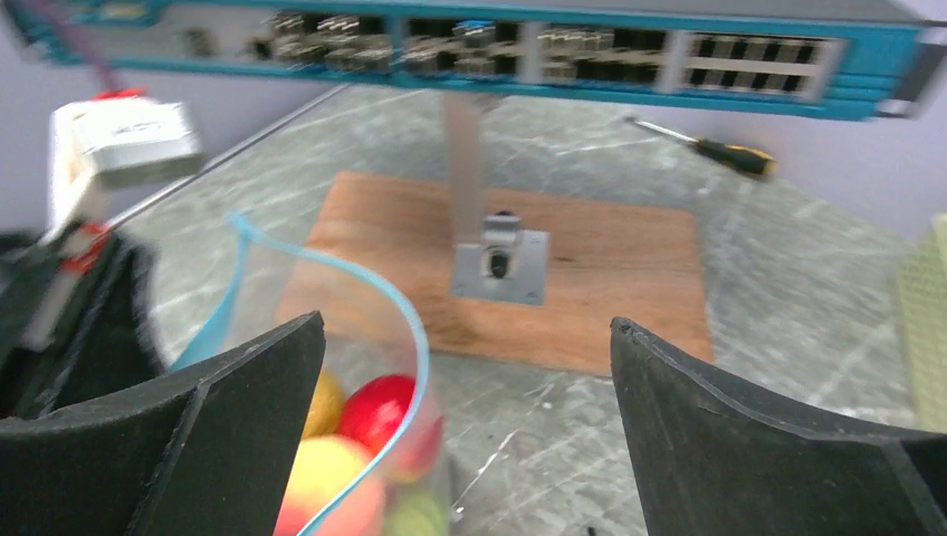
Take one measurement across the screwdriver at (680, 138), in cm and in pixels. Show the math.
Real size ≈ 20.7 cm
Opposite edges: (624, 120), (774, 170)
Apparent size = √((774 - 624)² + (170 - 120)²) = 158 px
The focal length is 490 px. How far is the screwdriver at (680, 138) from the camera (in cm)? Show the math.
Depth = focal length × real size / apparent size = 490 × 20.7 / 158 = 64.2 cm
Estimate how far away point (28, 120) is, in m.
0.502
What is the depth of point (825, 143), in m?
0.578
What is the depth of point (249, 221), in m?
0.579
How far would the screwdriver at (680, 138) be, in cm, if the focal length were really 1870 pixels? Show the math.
Depth = focal length × real size / apparent size = 1870 × 20.7 / 158 = 245.0 cm
